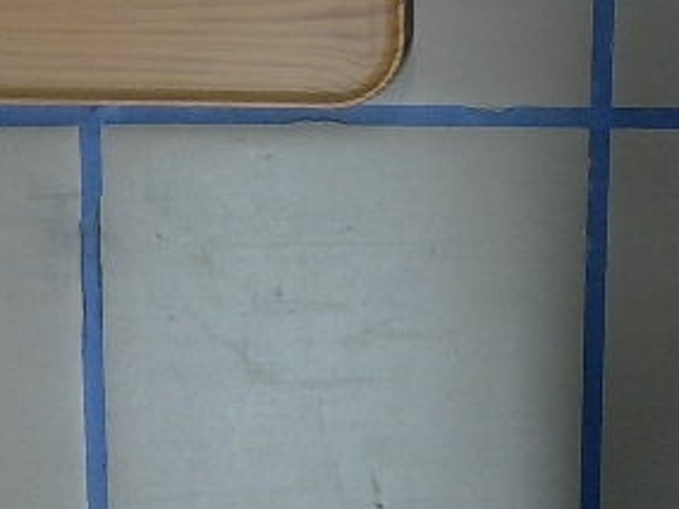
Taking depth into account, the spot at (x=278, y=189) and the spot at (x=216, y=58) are 6.8 centimeters apart.
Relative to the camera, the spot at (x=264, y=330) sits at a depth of 54.3 centimeters.
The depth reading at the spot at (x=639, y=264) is 51.8 centimeters.
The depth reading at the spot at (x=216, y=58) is 52.6 centimeters.
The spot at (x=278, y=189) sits 53.2 centimeters from the camera.
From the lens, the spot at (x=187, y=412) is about 55.3 centimeters away.
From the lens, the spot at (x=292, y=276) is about 53.8 centimeters away.
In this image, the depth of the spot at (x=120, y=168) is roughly 53.9 centimeters.
